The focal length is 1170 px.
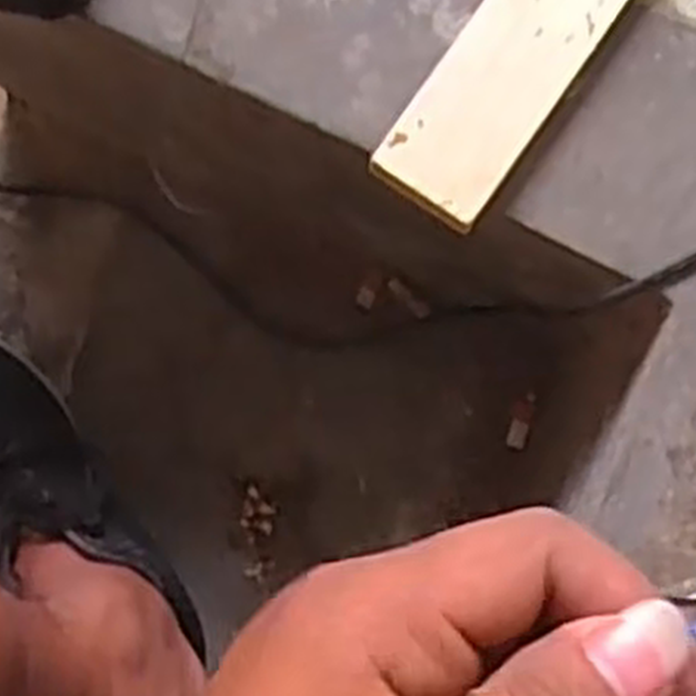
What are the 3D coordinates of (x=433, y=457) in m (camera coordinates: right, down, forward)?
(0.052, 0.066, 0.717)

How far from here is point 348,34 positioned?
1.673ft

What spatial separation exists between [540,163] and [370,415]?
26.5cm

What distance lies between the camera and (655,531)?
1.570 feet

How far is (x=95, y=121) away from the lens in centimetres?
72.7

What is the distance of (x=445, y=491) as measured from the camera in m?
0.71

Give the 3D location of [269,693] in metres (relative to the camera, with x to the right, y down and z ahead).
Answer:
(-0.013, 0.056, 0.194)

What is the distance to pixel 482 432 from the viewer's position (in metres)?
0.71

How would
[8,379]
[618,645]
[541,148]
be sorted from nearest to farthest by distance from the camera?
[618,645] → [541,148] → [8,379]

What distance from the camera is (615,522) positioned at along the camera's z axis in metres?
0.48

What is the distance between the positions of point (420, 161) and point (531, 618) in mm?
303

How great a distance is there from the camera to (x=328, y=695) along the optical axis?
0.631 feet

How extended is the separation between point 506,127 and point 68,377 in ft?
1.16

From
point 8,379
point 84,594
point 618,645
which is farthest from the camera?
point 8,379

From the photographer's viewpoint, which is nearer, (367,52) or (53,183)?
(367,52)

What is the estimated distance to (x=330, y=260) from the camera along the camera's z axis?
0.72 m

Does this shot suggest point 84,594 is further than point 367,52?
Yes

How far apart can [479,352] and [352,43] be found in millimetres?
260

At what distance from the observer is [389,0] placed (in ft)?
1.67

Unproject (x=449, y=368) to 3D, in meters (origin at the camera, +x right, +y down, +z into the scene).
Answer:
(0.063, 0.012, 0.720)

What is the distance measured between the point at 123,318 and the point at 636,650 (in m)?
0.56

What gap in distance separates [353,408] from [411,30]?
10.95 inches

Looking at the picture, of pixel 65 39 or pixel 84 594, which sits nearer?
pixel 84 594
